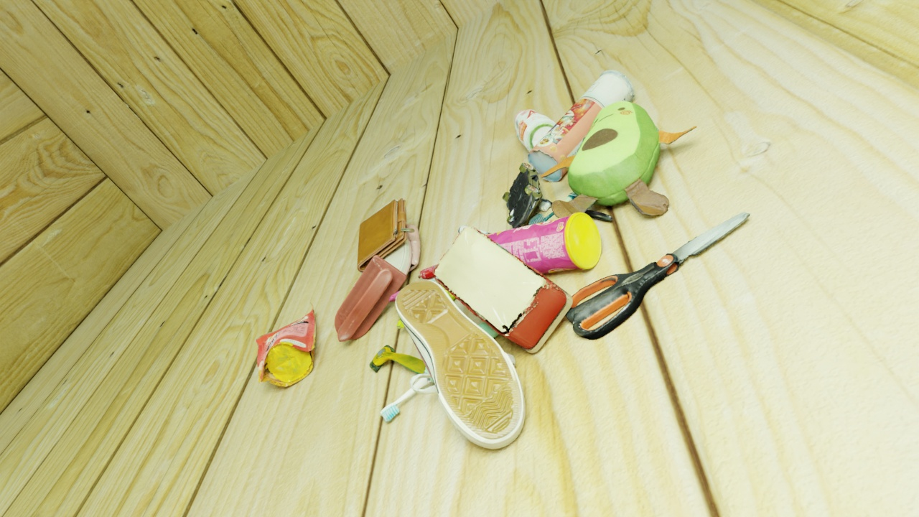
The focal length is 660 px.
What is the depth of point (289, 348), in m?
1.119
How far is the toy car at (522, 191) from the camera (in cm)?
103.9
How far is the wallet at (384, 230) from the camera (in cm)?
116.4
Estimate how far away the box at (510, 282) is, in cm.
79.1
